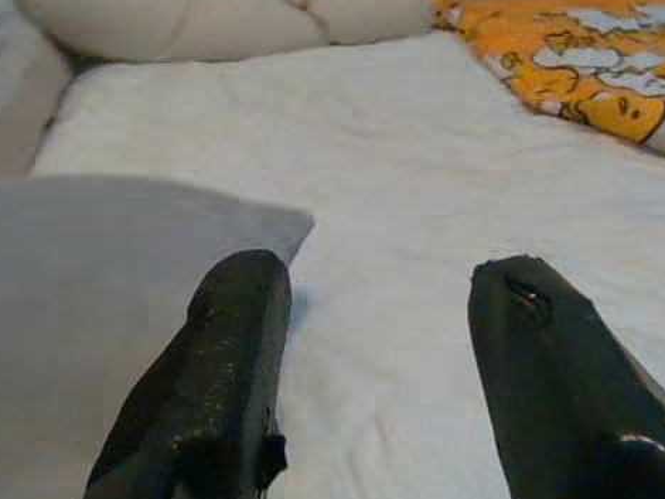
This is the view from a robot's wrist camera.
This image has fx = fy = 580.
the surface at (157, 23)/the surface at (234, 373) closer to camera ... the surface at (234, 373)
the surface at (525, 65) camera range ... 87.0 centimetres
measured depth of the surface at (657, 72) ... 83.3 centimetres
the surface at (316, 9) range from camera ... 101.8 centimetres
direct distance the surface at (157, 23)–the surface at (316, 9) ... 27.9 centimetres
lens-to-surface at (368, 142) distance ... 68.7 centimetres
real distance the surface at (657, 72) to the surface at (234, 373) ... 94.7 centimetres
